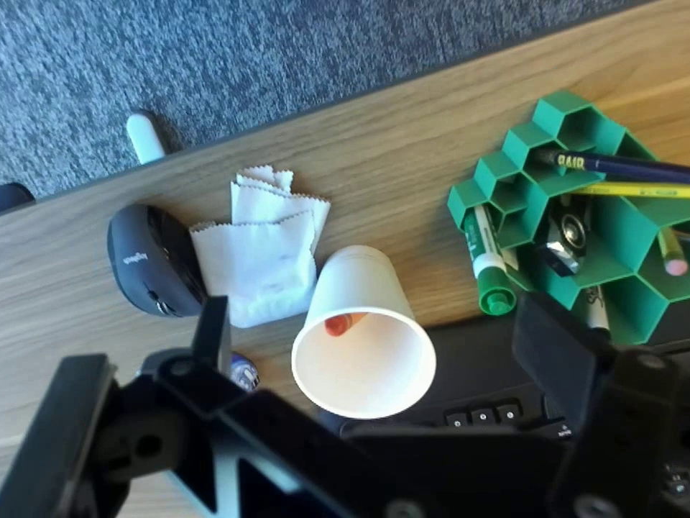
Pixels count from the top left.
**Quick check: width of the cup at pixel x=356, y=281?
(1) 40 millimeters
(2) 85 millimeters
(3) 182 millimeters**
2

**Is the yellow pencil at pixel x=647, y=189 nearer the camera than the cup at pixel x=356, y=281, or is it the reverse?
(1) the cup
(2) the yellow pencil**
2

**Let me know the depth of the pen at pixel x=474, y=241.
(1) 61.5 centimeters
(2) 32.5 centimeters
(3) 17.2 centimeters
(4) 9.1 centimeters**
2

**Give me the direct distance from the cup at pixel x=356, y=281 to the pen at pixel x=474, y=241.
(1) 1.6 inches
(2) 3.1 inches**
2

